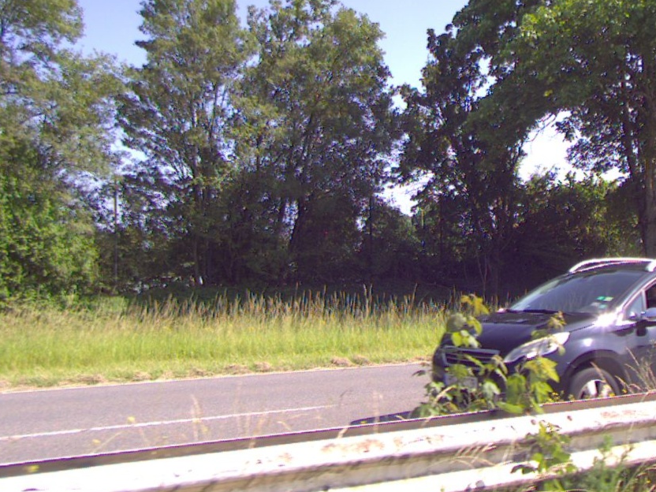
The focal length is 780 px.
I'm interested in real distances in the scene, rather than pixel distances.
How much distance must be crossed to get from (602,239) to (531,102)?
17.1 meters

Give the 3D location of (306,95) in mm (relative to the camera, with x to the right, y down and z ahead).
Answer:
(-707, -5033, 27086)

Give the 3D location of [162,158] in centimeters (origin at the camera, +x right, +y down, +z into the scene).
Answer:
(-602, -308, 2941)

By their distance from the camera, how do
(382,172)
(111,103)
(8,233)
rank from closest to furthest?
(8,233), (111,103), (382,172)

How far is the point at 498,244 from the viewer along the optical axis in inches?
1340

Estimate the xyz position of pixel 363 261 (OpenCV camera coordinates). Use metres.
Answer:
(1.45, 0.58, 30.35)

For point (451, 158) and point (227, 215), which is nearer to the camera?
point (227, 215)

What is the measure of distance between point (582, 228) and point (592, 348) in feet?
103

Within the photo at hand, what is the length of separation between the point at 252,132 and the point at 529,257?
15.0 m

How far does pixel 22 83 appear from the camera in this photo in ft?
74.0

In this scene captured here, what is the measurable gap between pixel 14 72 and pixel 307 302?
11.8 m

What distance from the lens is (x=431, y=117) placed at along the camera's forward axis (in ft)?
97.2

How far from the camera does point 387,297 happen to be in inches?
1164

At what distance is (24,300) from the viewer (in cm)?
2368

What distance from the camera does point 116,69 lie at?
80.4 ft

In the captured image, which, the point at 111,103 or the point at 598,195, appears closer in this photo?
the point at 111,103

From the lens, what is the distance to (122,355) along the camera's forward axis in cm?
1389

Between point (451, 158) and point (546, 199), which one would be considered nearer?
point (451, 158)

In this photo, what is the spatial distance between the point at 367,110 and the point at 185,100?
6621mm

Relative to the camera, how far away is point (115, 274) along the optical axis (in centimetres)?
2752

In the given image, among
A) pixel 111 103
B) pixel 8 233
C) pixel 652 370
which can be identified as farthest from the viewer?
pixel 111 103

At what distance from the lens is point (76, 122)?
24520 mm

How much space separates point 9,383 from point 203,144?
15.6 m
